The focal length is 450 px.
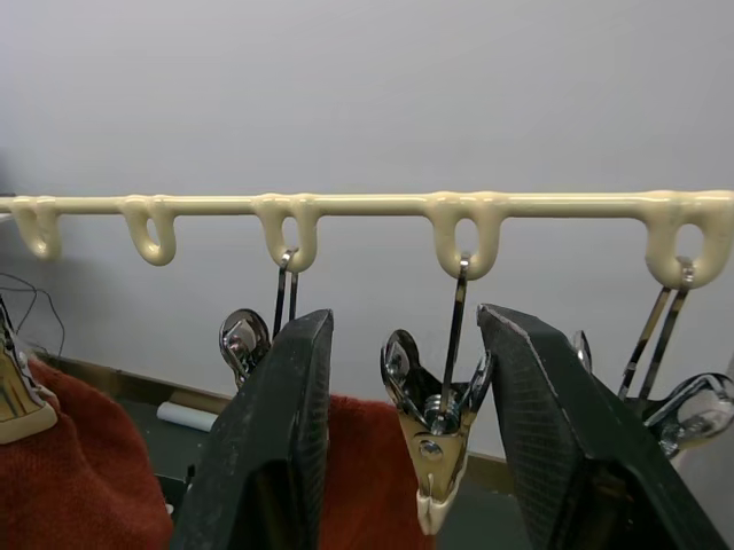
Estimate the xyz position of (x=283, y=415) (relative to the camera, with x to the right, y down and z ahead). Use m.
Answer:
(-0.012, 0.020, 0.064)

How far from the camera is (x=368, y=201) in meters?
0.13

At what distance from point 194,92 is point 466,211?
2.600 feet

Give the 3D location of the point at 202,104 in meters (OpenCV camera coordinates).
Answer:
(-0.287, -0.293, 0.779)

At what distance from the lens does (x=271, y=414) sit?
0.06 m

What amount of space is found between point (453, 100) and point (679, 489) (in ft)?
2.27

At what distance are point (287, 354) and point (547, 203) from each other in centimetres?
7.2

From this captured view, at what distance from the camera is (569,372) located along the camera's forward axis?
7.0 centimetres

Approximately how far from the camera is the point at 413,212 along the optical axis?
12.6 cm

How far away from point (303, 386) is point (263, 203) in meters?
0.09

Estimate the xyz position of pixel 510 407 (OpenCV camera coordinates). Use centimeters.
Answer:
(2.8, 2.6, 8.6)

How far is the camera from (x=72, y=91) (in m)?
0.82

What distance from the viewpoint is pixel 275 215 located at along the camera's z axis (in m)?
0.15

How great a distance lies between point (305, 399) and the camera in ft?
0.22

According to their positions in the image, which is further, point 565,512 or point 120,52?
point 120,52

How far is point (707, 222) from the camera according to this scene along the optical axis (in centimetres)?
10.9

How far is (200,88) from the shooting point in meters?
0.77

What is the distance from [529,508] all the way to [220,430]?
2.07 inches
